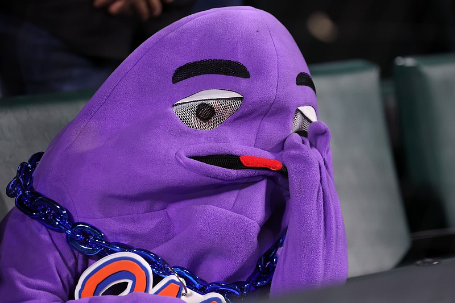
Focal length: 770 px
Input: Can you tell how far the green stadium seat seen at 362,164 is from the camera?
A) 0.68 meters
B) 0.39 meters
C) 2.09 meters
D) 1.19 meters
Output: C
Input: How far from the camera would you say the foam pendant is?
A) 0.74 meters
B) 2.14 meters
C) 1.26 meters
Output: C
Input: Is the point at 253,210 farther from the camera than the point at 393,210, or is it the other way around?
A) the point at 393,210
B) the point at 253,210
Output: A
Input: Along the viewing direction, how far away is the point at 117,16?
A) 10.25 meters
B) 5.54 meters
C) 2.99 meters
D) 1.61 meters
Output: D
Input: So how far away from us is the point at 85,84 in this picture?
A) 0.83 meters
B) 3.92 meters
C) 0.38 meters
D) 1.81 meters
Output: D
Input: What is the direct line distance between the green stadium seat seen at 362,164 and the foam pendant seen at 135,280?
A) 0.68 meters
B) 0.32 meters
C) 0.46 meters
D) 1.00 meters
Output: D
